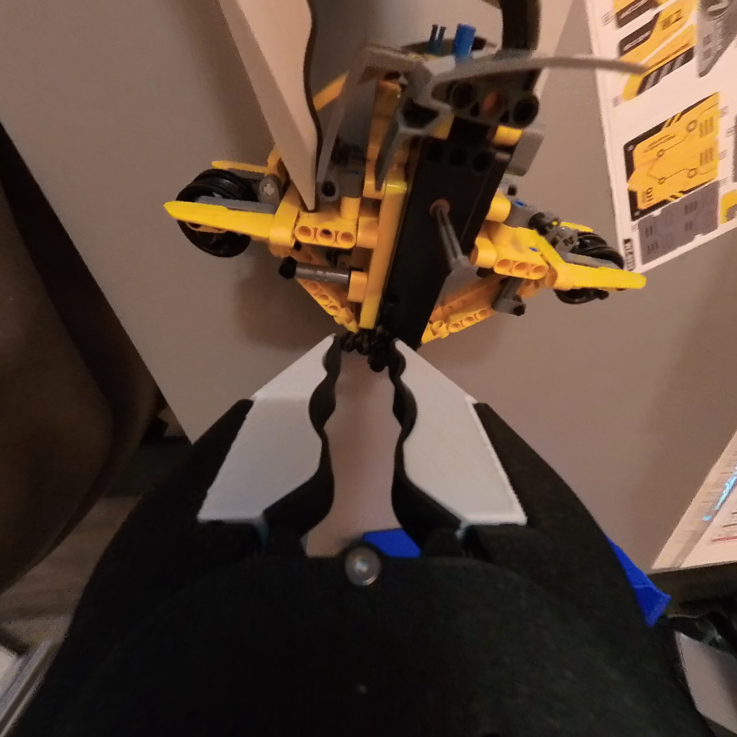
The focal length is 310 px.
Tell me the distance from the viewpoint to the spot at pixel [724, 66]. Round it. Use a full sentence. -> The picture puts the spot at pixel [724, 66] at a depth of 18 cm.
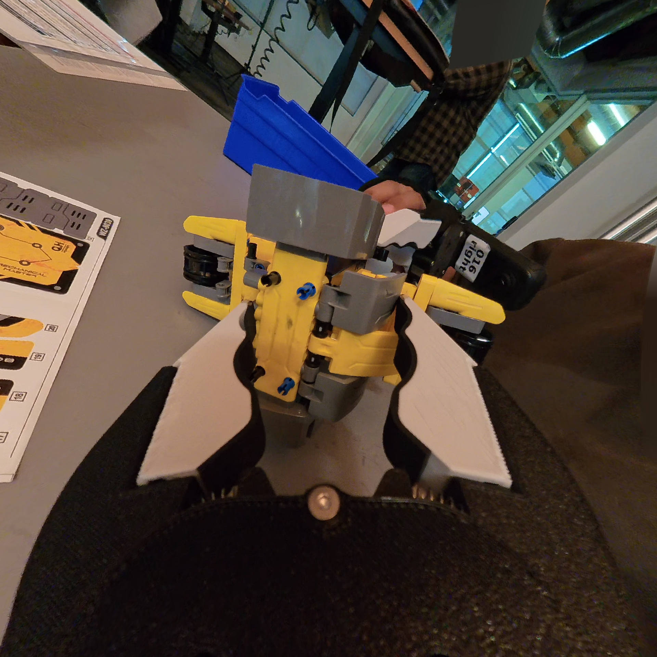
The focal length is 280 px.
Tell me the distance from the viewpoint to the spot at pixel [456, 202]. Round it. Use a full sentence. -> The picture puts the spot at pixel [456, 202] at a depth of 463 cm.
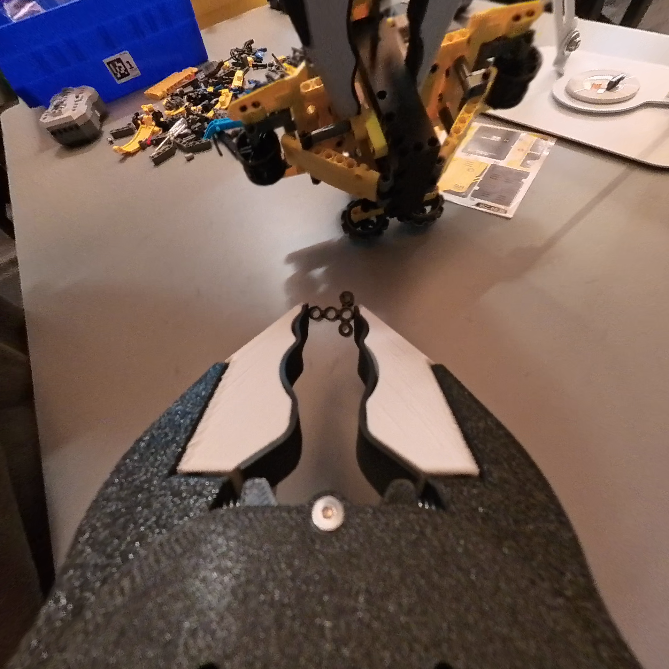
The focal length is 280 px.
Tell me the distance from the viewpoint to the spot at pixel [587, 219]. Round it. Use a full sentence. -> The picture puts the spot at pixel [587, 219] at a depth of 22 cm.
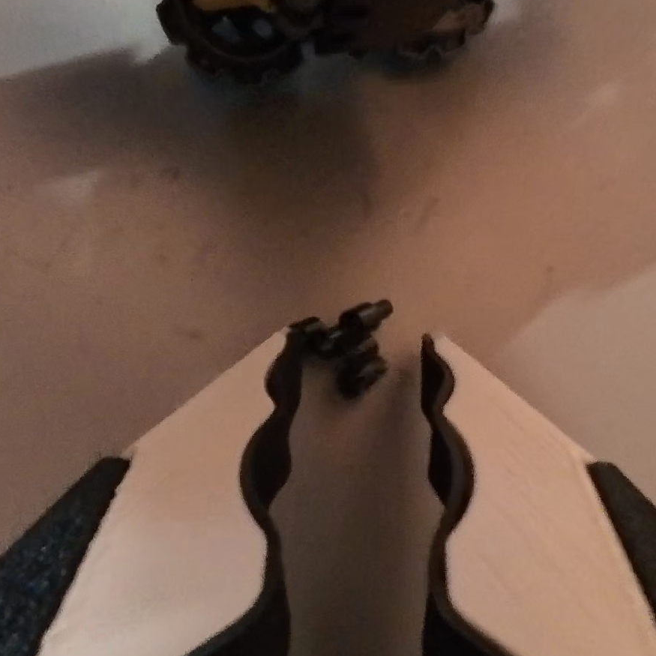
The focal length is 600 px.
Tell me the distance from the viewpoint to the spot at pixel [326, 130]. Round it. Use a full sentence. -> The picture puts the spot at pixel [326, 130] at a depth of 17 cm.
